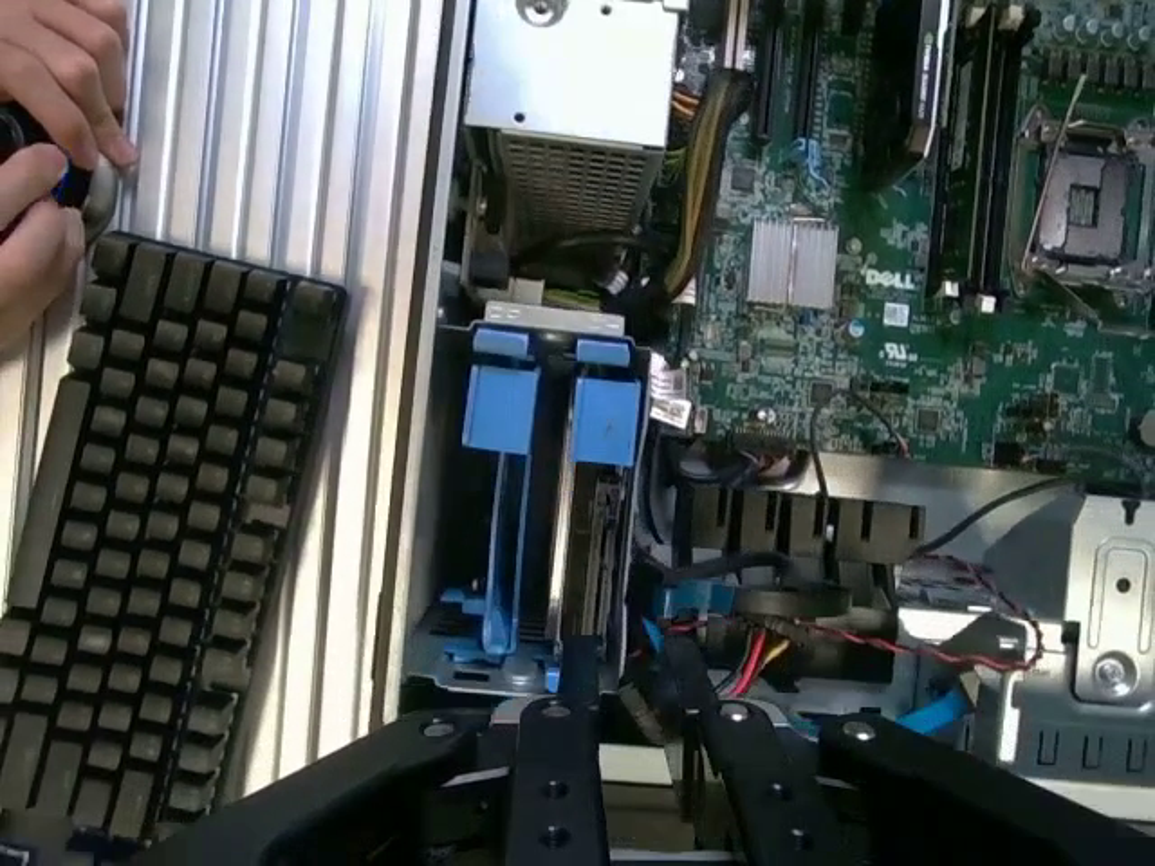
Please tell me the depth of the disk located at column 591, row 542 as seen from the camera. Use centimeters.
23 centimeters
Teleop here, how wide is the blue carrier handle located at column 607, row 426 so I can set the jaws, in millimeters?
21 millimeters
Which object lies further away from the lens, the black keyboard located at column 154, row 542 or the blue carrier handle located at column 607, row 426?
the black keyboard
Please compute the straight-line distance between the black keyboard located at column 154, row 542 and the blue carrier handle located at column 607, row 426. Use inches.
10 inches
